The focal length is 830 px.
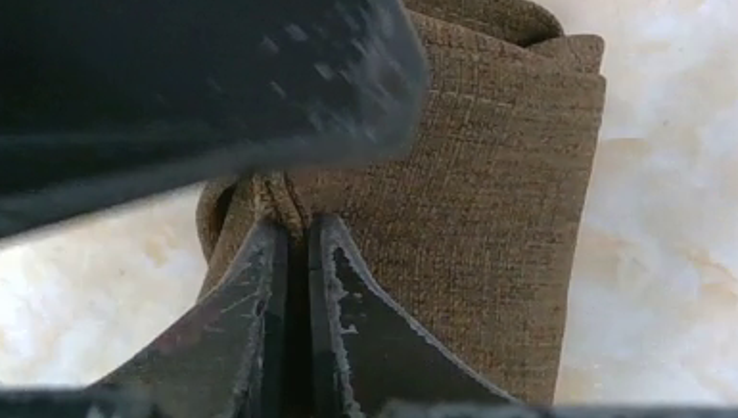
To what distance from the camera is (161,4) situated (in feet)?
0.228

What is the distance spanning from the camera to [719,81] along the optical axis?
0.653 feet

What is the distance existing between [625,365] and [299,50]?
139 millimetres

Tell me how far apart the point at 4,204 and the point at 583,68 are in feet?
0.426

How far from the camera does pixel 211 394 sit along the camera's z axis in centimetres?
7.5

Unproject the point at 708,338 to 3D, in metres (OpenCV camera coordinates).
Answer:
(0.076, 0.028, 0.194)

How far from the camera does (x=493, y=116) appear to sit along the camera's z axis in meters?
0.154

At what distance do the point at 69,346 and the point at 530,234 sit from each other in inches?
4.49

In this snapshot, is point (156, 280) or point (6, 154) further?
point (156, 280)

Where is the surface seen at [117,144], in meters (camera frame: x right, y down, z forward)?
(-0.022, -0.006, 0.070)

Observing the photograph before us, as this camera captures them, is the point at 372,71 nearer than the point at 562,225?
Yes

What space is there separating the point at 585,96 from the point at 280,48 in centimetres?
9.9

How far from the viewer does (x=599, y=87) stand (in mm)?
168

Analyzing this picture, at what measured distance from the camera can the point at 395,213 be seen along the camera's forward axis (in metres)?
0.151

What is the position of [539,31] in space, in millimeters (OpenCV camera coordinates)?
(35, -36, 168)

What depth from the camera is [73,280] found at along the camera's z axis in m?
0.204

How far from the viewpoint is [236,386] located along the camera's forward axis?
0.078m

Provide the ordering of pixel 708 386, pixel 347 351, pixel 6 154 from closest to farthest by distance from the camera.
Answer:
1. pixel 6 154
2. pixel 347 351
3. pixel 708 386

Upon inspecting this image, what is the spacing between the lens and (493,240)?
0.163 m

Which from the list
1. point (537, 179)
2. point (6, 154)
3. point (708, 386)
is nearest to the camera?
point (6, 154)

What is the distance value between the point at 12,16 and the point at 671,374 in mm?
171

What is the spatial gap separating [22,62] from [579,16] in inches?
6.47

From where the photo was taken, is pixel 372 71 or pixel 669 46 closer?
pixel 372 71
